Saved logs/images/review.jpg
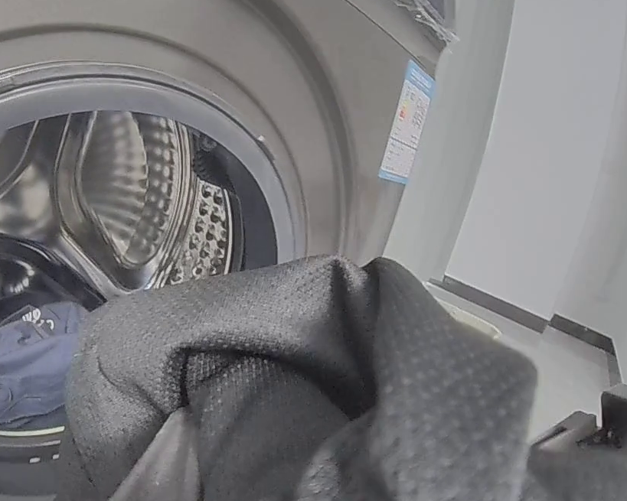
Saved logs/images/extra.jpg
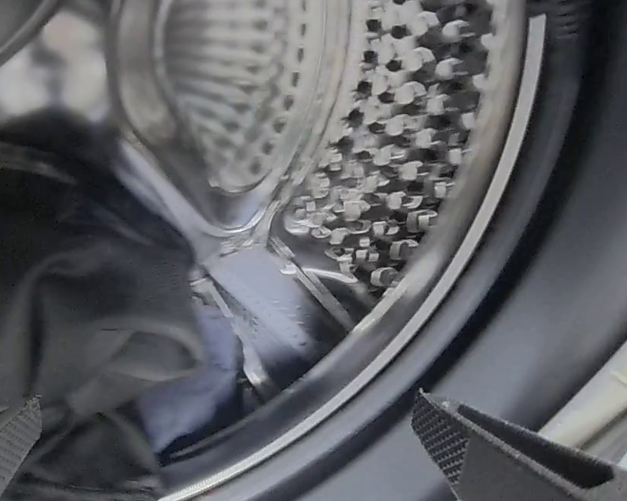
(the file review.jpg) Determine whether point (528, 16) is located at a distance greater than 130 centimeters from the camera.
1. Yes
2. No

1

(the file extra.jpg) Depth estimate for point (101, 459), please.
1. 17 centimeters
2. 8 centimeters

1

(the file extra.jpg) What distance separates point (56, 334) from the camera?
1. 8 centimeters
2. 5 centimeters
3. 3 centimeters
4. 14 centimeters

4

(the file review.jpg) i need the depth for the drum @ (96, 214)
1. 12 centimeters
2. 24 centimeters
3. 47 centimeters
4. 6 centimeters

3

